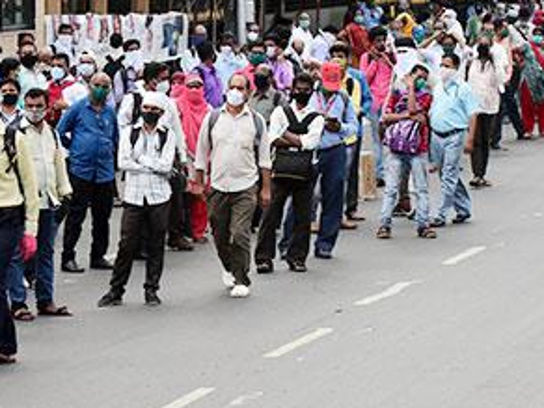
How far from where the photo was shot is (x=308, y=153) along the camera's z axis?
2072 centimetres

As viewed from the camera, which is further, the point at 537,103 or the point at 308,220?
the point at 537,103

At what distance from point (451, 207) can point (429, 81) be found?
6.12ft

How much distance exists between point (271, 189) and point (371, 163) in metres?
6.20

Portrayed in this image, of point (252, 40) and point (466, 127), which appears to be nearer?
point (466, 127)

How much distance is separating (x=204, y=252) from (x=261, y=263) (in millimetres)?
1949

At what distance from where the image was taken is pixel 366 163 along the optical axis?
85.5ft

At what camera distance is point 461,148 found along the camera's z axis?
23.6m

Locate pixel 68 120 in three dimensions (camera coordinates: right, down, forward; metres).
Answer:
(-1.67, -0.69, 20.44)

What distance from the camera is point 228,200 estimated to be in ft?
63.2

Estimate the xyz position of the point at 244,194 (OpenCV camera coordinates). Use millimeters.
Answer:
(-209, -72, 19347)

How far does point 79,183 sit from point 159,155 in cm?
175

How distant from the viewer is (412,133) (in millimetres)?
22601

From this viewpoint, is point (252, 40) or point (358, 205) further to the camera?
point (252, 40)

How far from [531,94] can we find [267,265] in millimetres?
14530

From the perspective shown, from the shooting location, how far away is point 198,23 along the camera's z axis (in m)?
41.3

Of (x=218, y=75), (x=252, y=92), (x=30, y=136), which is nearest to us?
(x=30, y=136)

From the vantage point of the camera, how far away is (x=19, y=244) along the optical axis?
1595 centimetres

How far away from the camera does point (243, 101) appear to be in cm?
1943

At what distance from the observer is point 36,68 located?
23.4m

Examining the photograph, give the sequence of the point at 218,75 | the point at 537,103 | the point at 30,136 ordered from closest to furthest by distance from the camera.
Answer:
the point at 30,136 → the point at 218,75 → the point at 537,103

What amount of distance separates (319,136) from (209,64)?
4.34 m

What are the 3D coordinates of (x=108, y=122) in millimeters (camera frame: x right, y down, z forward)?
(-1343, -675, 20572)
